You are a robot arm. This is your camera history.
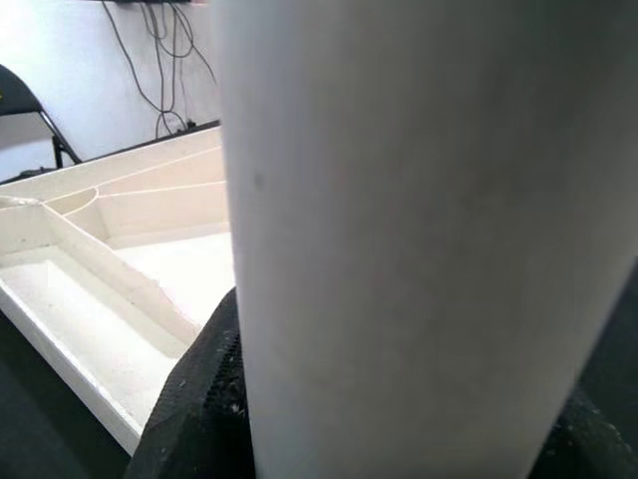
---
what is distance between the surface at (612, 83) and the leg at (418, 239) They're about 2.4 centimeters apart.
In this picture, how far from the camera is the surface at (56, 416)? Close to 15.1 centimeters.
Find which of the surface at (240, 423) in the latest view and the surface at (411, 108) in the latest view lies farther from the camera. The surface at (240, 423) in the latest view lies farther out.
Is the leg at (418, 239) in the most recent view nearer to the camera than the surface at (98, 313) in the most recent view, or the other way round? The leg at (418, 239) in the most recent view, I think.
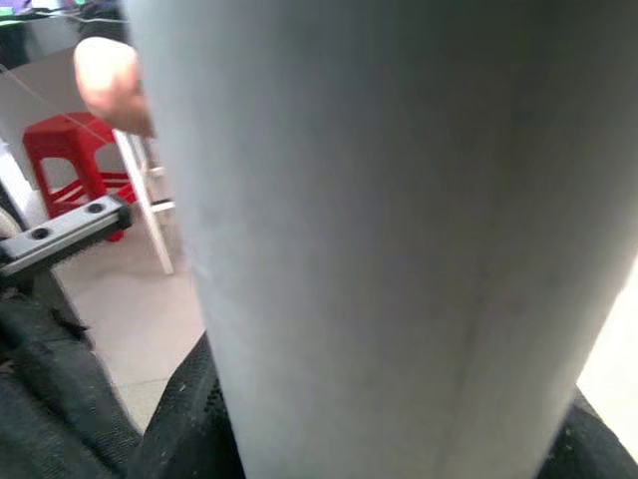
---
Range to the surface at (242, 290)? Around 5.3 centimeters.
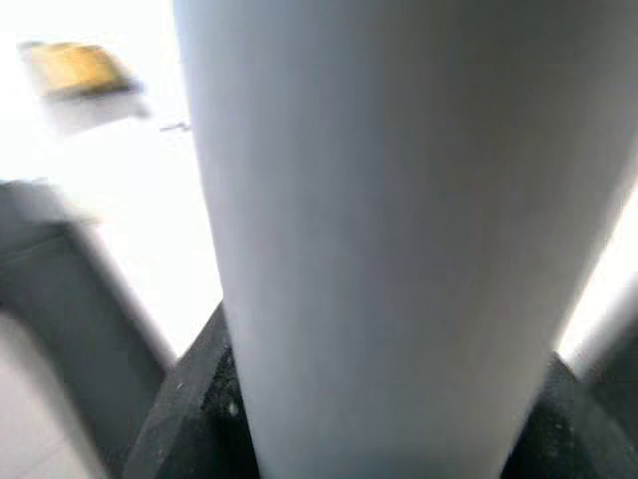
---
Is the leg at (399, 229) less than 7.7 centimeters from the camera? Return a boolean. true
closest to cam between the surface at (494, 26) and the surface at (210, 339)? The surface at (494, 26), by the look of it.
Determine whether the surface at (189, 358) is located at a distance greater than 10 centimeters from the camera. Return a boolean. false
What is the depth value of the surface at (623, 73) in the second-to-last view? Its depth is about 3.8 centimeters.
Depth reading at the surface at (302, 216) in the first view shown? I'd estimate 4.8 centimeters.
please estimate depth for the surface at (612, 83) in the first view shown That's 4.0 centimeters.
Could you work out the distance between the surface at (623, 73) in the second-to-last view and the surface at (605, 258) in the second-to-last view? ~2.1 centimeters
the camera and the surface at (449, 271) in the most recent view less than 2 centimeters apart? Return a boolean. false
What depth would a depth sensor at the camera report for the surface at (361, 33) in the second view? About 3.8 centimeters from the camera.
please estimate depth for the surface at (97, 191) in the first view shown Its depth is about 25.1 centimeters.
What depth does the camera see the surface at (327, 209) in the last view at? About 4.3 centimeters.
